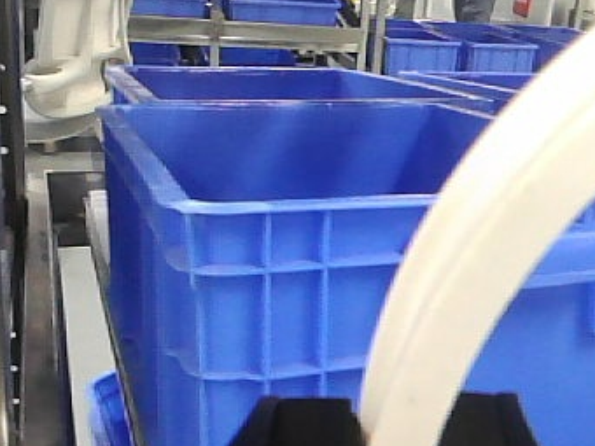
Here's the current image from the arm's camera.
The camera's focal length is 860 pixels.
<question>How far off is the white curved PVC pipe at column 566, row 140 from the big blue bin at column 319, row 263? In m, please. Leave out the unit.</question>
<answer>0.290</answer>
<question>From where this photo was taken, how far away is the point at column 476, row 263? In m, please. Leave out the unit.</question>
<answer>0.092</answer>
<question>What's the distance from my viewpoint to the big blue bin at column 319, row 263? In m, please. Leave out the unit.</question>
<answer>0.376</answer>
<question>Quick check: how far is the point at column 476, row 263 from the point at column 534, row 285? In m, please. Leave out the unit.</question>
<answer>0.356</answer>
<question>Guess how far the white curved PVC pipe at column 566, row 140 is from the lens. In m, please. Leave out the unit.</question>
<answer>0.088</answer>
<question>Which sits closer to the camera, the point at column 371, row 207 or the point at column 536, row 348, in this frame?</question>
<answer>point at column 371, row 207</answer>
